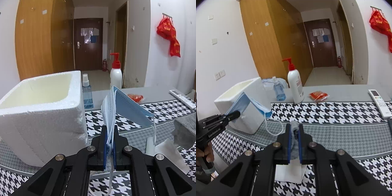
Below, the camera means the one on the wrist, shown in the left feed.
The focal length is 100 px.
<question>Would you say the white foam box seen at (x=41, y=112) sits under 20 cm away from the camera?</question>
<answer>yes</answer>
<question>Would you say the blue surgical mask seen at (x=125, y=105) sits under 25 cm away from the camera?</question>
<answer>yes</answer>
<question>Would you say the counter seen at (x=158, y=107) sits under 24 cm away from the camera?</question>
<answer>no</answer>
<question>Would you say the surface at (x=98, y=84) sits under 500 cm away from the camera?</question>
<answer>yes</answer>
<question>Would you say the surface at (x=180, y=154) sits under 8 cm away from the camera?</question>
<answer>no</answer>
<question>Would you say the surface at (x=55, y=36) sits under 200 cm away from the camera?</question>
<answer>yes</answer>
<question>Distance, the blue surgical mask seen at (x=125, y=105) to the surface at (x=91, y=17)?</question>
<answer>about 394 cm</answer>
